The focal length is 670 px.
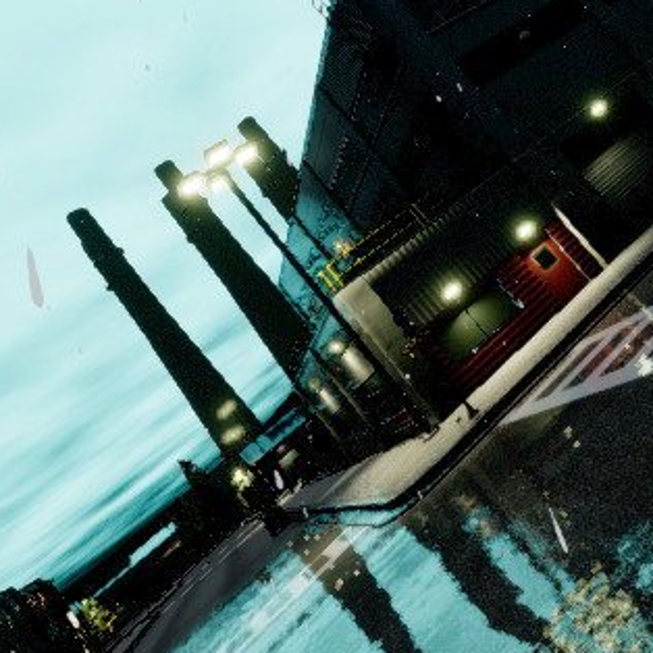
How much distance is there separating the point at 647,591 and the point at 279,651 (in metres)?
8.92

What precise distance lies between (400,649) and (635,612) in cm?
361

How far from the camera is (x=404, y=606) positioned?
8.66 m

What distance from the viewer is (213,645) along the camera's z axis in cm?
1954

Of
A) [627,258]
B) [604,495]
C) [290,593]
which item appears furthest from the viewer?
[627,258]

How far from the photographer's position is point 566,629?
4945mm

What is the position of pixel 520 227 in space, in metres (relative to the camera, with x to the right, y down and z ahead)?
(6.67, -3.37, 21.79)

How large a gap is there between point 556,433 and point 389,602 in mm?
3122

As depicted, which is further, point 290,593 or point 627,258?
point 627,258

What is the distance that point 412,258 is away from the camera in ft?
69.1

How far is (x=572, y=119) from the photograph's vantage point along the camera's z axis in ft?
75.8

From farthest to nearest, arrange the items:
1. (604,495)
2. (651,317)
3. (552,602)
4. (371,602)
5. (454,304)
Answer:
(454,304) → (651,317) → (371,602) → (604,495) → (552,602)

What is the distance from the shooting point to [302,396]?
3573 cm

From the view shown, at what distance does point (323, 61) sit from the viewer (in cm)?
2934

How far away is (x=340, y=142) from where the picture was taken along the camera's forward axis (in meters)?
33.4

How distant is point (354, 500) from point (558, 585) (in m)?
14.6

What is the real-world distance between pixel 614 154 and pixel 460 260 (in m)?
8.21

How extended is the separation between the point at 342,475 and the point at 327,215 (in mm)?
15848

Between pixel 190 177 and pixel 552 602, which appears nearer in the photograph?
pixel 552 602

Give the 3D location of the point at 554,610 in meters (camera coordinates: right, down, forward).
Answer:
(1.78, 2.12, 5.33)

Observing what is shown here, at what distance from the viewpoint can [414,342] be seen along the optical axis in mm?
15229

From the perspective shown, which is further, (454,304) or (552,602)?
(454,304)

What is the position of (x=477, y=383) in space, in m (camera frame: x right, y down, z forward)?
(4.66, 1.64, 20.34)
